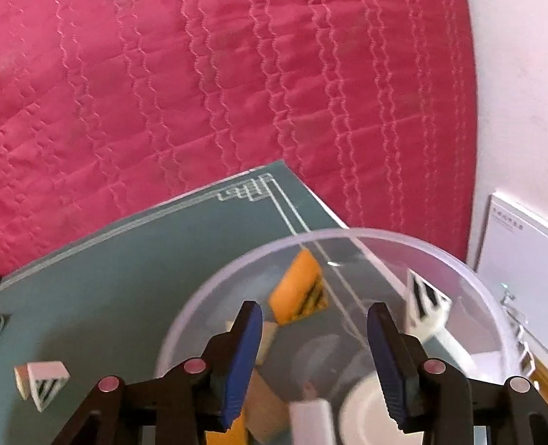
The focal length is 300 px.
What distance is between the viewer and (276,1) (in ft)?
1.232

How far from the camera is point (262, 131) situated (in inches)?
18.67

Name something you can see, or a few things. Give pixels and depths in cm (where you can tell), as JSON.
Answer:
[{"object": "white striped wedge", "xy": [425, 302], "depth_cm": 16.7}, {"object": "white box", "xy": [543, 285], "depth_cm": 49.4}, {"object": "orange striped block", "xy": [297, 293], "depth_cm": 21.6}, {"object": "white disc", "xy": [371, 433], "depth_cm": 11.9}, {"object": "clear plastic bowl", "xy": [477, 288]}, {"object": "tan block", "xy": [268, 411], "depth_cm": 15.1}]

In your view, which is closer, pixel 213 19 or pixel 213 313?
pixel 213 313

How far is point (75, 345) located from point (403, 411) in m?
0.320

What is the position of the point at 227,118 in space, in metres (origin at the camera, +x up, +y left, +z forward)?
(0.164, 0.077, 0.450)

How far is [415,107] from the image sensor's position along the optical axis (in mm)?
513

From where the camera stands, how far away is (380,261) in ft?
0.774

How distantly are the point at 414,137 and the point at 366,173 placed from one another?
135 mm

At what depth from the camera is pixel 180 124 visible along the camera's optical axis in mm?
436

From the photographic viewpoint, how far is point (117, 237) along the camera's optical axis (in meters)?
0.412

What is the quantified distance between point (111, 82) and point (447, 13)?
0.642 metres

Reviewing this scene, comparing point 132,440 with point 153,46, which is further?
point 153,46

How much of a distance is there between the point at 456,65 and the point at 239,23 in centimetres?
46.0

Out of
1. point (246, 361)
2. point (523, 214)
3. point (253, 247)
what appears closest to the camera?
point (246, 361)

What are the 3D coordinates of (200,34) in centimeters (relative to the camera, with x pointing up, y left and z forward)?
(28.0, 11.8, 37.5)

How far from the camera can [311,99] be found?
46.8 centimetres

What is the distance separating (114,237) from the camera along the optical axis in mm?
416
